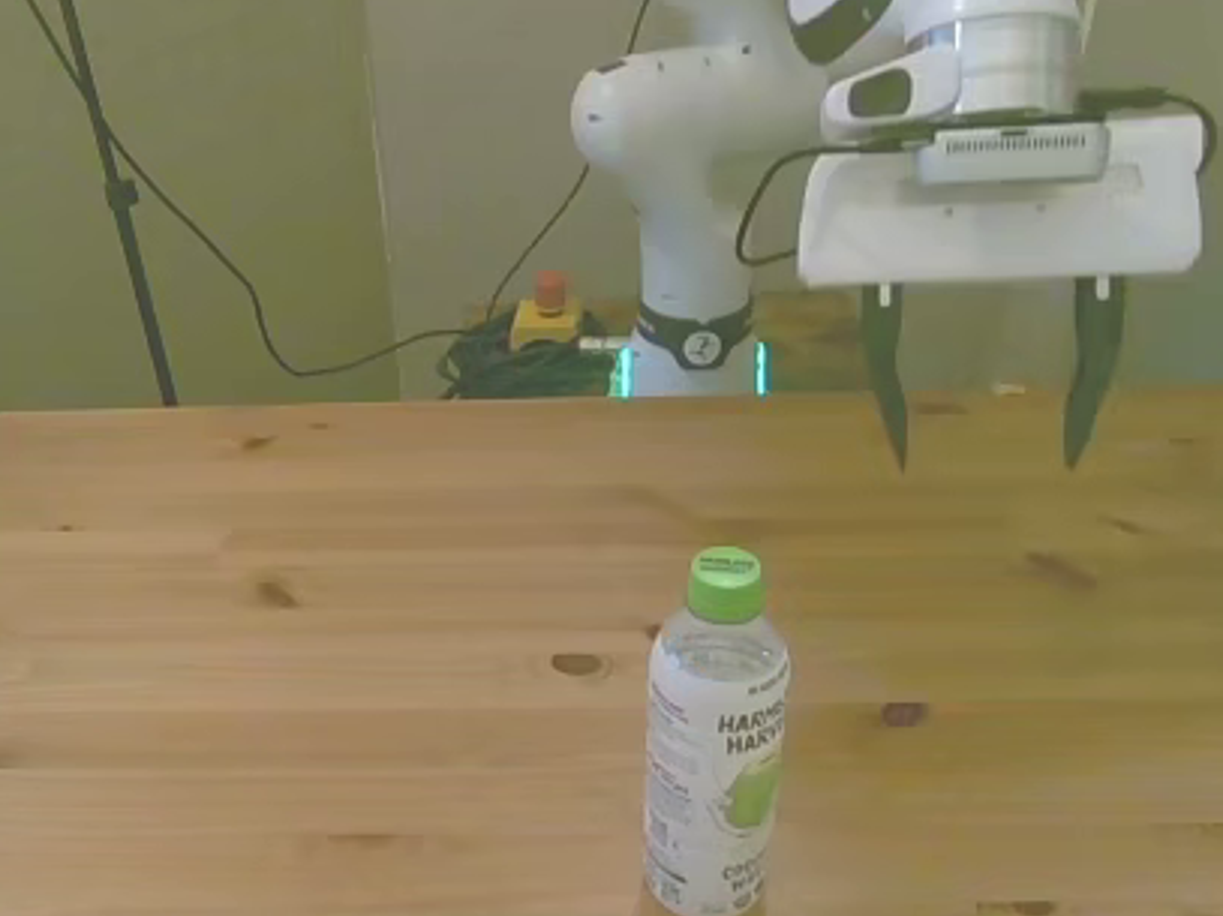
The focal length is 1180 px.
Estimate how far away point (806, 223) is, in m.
0.625
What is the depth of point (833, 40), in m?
0.674
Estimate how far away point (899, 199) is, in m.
0.620
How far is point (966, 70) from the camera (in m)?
0.582
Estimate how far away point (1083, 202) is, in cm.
59.9
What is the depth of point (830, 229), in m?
0.626
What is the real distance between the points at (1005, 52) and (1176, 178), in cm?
10.9
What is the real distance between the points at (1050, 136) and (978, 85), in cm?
5.1
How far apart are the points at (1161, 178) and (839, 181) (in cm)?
15.6
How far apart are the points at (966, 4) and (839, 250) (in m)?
0.131
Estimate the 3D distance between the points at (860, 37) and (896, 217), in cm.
11.7
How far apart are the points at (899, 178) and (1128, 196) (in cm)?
11.2
